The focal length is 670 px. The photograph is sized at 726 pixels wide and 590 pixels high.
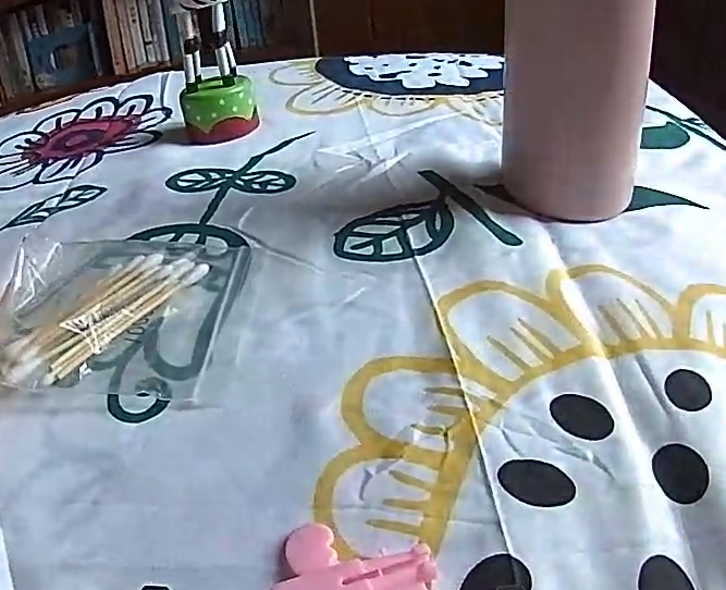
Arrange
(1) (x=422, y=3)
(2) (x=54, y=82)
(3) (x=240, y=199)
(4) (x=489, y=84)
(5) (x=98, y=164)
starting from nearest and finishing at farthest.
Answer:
1. (3) (x=240, y=199)
2. (5) (x=98, y=164)
3. (4) (x=489, y=84)
4. (2) (x=54, y=82)
5. (1) (x=422, y=3)

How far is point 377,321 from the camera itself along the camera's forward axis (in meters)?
0.23

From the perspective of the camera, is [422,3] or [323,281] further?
[422,3]

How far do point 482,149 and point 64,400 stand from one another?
0.24m

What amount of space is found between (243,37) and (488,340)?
1.36 m

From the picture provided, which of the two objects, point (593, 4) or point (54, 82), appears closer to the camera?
point (593, 4)

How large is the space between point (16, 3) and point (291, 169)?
1.32 meters

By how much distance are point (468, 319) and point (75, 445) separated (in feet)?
0.44

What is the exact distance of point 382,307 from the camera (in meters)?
0.24

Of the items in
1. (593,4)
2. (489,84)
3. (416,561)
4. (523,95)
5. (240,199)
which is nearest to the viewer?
(416,561)

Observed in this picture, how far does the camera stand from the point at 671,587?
138 mm

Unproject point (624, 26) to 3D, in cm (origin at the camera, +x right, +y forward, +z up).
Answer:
(10.1, 23.7, 11.0)

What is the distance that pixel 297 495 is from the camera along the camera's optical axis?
0.17 m

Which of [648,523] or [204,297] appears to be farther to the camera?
[204,297]

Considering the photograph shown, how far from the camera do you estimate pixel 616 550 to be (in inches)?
5.85

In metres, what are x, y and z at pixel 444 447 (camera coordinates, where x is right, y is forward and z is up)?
(0.023, 0.181, -0.042)

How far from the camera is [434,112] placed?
0.40m

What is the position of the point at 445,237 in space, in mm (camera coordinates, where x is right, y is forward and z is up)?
(34, 273, 24)

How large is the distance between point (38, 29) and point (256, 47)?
51.1cm

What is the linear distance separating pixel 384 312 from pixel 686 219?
158mm

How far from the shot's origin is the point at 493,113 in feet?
1.31

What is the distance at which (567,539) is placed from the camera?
0.15 metres

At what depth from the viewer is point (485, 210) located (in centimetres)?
29.1
